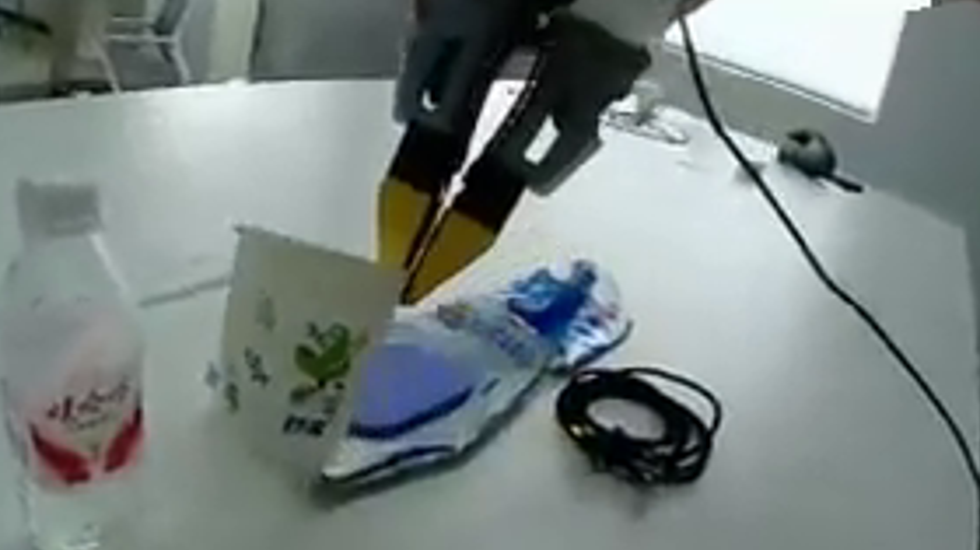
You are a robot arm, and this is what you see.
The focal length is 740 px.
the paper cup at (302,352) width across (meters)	0.05
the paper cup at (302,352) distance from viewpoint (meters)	0.26
